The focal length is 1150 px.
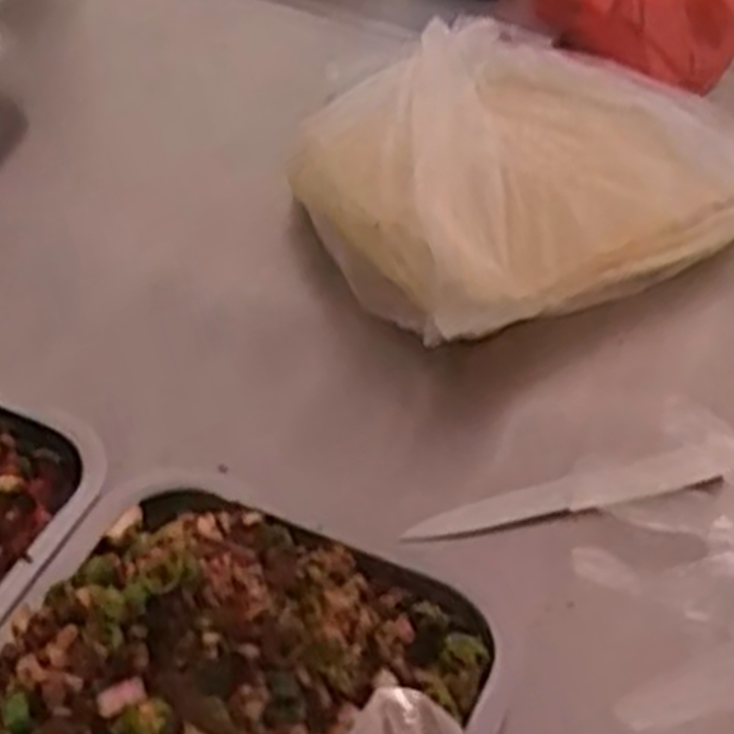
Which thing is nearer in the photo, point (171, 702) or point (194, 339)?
point (171, 702)

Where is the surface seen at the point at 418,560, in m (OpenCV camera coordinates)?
(0.026, 0.096, 0.570)

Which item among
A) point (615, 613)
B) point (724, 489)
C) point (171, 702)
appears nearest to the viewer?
point (171, 702)

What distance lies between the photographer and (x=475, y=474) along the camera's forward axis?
0.618 meters

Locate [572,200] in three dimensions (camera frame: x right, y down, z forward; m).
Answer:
(0.123, -0.099, 0.701)

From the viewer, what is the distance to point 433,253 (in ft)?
2.100

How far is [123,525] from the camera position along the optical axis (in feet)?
1.755

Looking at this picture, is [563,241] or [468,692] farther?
[563,241]

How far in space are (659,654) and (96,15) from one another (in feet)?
2.088

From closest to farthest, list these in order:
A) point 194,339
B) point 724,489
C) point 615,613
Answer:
point 615,613
point 724,489
point 194,339

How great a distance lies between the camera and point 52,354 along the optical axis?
67.0 cm

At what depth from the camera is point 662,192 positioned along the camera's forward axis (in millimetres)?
741

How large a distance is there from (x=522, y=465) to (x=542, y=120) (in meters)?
0.262

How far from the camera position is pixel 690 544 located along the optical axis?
0.581 m

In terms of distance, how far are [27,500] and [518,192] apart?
0.340 meters

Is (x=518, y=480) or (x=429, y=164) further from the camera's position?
(x=429, y=164)

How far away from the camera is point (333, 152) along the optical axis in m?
0.768

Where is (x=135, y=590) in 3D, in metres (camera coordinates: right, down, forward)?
(-0.091, 0.088, 0.448)

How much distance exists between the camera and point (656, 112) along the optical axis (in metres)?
0.820

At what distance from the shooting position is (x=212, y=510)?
0.544 metres

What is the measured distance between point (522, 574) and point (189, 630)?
18.7 centimetres

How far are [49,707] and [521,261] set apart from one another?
37.4 cm

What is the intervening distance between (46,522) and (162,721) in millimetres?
152
